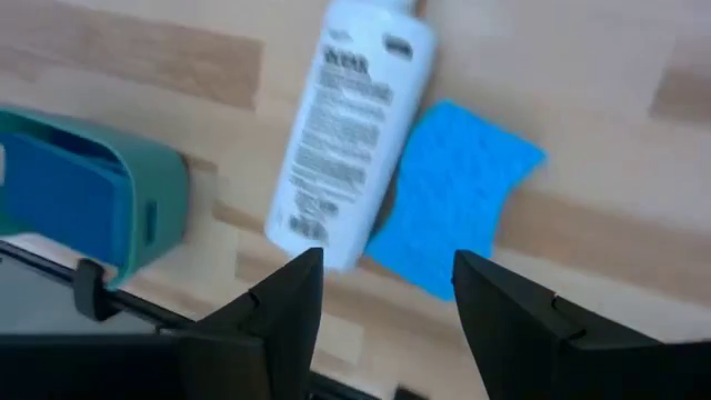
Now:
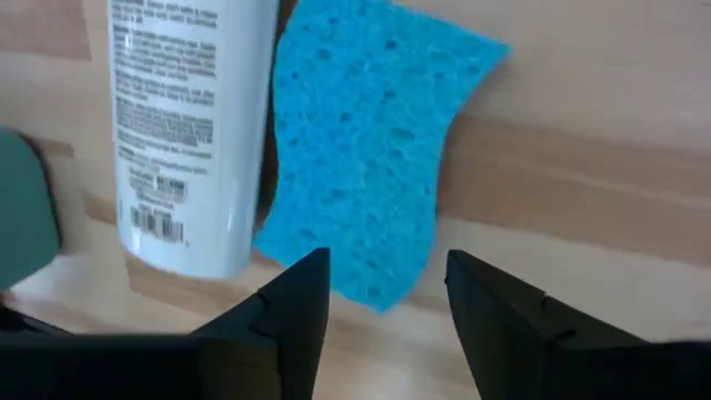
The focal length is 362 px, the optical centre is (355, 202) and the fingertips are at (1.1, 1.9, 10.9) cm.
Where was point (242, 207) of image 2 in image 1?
[367, 225]
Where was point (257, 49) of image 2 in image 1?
[399, 134]
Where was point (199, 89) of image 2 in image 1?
[362, 150]
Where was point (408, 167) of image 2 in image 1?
[483, 214]
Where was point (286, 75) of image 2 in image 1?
[412, 150]
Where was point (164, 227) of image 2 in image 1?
[315, 232]
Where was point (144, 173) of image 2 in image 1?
[310, 196]
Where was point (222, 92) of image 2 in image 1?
[377, 155]
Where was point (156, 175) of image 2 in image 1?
[318, 198]
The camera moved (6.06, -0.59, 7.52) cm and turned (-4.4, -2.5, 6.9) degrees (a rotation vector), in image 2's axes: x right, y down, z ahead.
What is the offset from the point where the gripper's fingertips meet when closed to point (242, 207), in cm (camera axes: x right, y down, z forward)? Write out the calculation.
Match in image 1: (367, 225)
Lens distortion: small
Corrected for the turn = (367, 225) rotated by (4.4, 2.5, -6.9) degrees = (384, 195)
Parallax in x = 384 - 242 = 142 px
Pixels from centre = 384 - 355 = 29 px
Depth = (focal length * move right - pixels from centre * move ahead) / parallax = (362 * 6.06 - 29 * 7.52) / 142 = (2193.72 - 218.08) / 142 = 1975.64 / 142 = 13.9 cm
Right of the camera = (x - centre x) * depth / focal length = (242 - 355) * 13.9 / 362 = -4.3 cm
Down from the camera = (y - centre y) * depth / focal length = (207 - 202) * 13.9 / 362 = 0.2 cm
From the fingertips = (right, down, depth) - fingertips = (-4.3, 0.2, 13.9) - (1.1, 1.9, 10.9) = (-5.4, -1.7, 3.0) cm
Would closing now pinch that exact spot? no
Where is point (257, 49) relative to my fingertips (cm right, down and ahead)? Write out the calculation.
Match in image 1: (399, 134)
Lens distortion: small
Corrected for the turn = (399, 134) rotated by (4.4, 2.5, -6.9) degrees = (406, 98)
Parallax in x = 406 - 257 = 149 px
Pixels from centre = 406 - 355 = 51 px
Depth = (focal length * move right - pixels from centre * move ahead) / parallax = (362 * 6.06 - 51 * 7.52) / 149 = (2193.72 - 383.52) / 149 = 1810.2 / 149 = 12.1 cm
Right of the camera = (x - centre x) * depth / focal length = (257 - 355) * 12.1 / 362 = -3.3 cm
Down from the camera = (y - centre y) * depth / focal length = (49 - 202) * 12.1 / 362 = -5.1 cm
From the fingertips = (right, down, depth) - fingertips = (-3.3, -5.1, 12.1) - (1.1, 1.9, 10.9) = (-4.4, -7.0, 1.2) cm
Would closing now pinch that exact spot? no
